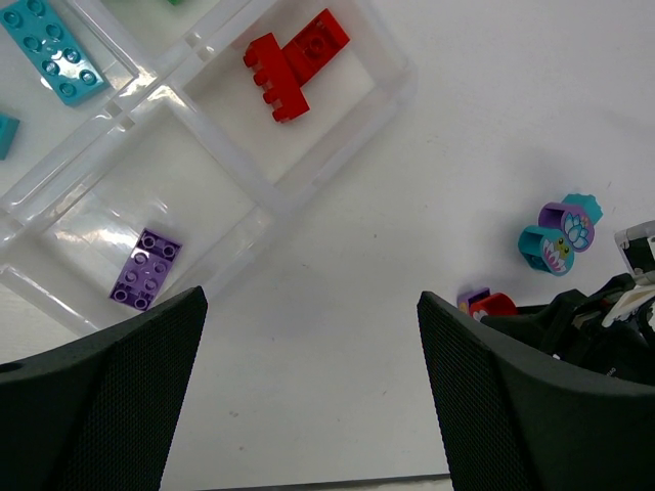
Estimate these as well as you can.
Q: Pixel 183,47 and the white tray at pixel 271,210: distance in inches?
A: 4.5
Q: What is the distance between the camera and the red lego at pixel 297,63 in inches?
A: 12.7
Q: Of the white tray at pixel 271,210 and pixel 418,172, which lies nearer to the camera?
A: white tray at pixel 271,210
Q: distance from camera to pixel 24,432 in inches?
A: 2.4
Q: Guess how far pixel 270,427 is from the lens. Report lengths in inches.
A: 15.9
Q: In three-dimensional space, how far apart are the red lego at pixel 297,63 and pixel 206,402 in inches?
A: 12.3
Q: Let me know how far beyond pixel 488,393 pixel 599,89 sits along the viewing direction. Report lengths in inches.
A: 14.9
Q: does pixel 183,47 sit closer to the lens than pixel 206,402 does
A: Yes.
